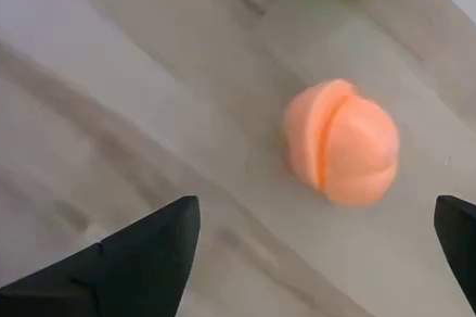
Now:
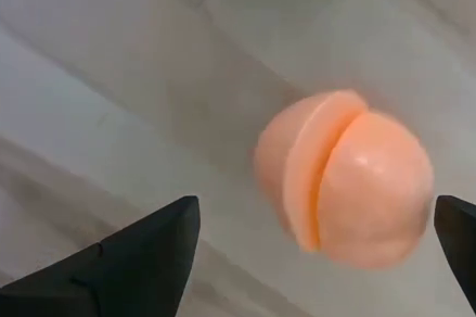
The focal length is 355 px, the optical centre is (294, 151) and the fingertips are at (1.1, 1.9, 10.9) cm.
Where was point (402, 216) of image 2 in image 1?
[379, 161]
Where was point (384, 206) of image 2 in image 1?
[367, 152]
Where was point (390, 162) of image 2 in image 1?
[372, 125]
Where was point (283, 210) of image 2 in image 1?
[301, 153]
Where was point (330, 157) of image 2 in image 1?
[332, 121]
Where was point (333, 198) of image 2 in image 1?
[334, 145]
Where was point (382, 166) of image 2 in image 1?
[366, 127]
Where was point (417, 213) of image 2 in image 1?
[389, 156]
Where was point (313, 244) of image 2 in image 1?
[319, 179]
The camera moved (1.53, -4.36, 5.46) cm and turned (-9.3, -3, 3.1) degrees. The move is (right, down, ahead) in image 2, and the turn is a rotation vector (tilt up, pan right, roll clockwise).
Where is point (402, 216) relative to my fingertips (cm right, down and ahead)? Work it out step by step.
Match in image 1: (379, 161)
Lens distortion: small
Without the rotation = (379, 161) rotated by (9.3, 3, -3.1) degrees = (399, 98)
Parallax in y = 98 - 216 = -118 px
Pixels from centre = 98 - 151 = -53 px
Depth = (focal length * move down - pixels from centre * move ahead) / parallax = (355 * (-4.36) - (-53) * 5.46) / (-118) = (-1547.8 - (-289.38)) / (-118) = -1258.42 / (-118) = 10.7 cm
Right of the camera = (x - centre x) * depth / focal length = (402 - 294) * 10.7 / 355 = 3.3 cm
Down from the camera = (y - centre y) * depth / focal length = (216 - 151) * 10.7 / 355 = 2.0 cm
From the fingertips = (right, down, depth) - fingertips = (3.3, 2.0, 10.7) - (1.1, 1.9, 10.9) = (2.2, 0.1, -0.2) cm
If I closed now, would that point be between the fingertips? maybe
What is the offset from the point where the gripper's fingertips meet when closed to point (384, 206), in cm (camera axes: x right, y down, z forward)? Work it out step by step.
Match in image 1: (367, 152)
Lens distortion: small
Without the rotation = (367, 152) rotated by (9.3, 3, -3.1) degrees = (386, 89)
Parallax in y = 89 - 206 = -117 px
Pixels from centre = 89 - 151 = -62 px
Depth = (focal length * move down - pixels from centre * move ahead) / parallax = (355 * (-4.36) - (-62) * 5.46) / (-117) = (-1547.8 - (-338.52)) / (-117) = -1209.28 / (-117) = 10.3 cm
Right of the camera = (x - centre x) * depth / focal length = (384 - 294) * 10.3 / 355 = 2.6 cm
Down from the camera = (y - centre y) * depth / focal length = (206 - 151) * 10.3 / 355 = 1.6 cm
From the fingertips = (right, down, depth) - fingertips = (2.6, 1.6, 10.3) - (1.1, 1.9, 10.9) = (1.5, -0.3, -0.6) cm
If I closed now, would that point be between the fingertips? yes
